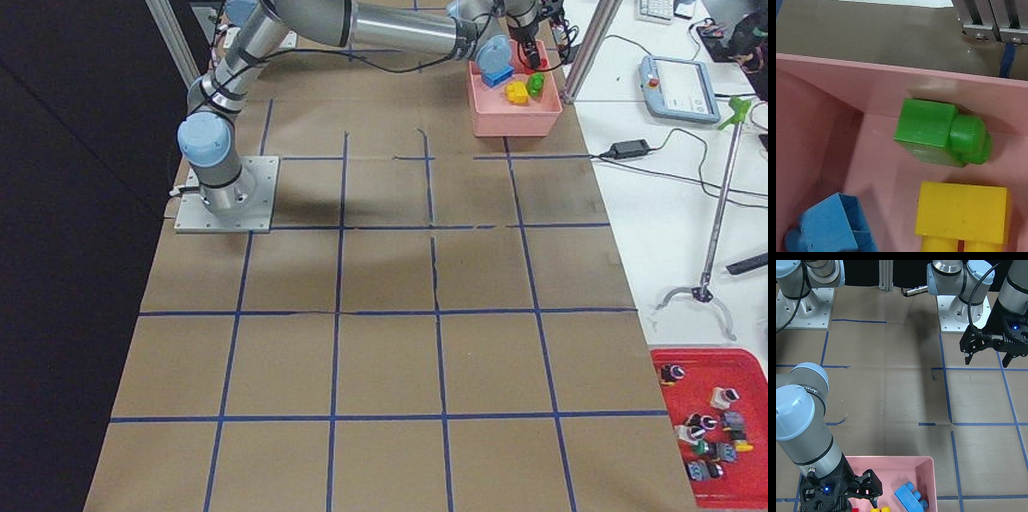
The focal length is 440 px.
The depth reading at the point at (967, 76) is 10.4 inches.
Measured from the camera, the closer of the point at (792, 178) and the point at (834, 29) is the point at (792, 178).
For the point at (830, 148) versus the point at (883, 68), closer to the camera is the point at (883, 68).
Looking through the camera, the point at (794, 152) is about 14.4 inches away.
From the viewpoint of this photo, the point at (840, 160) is 15.4 inches away.
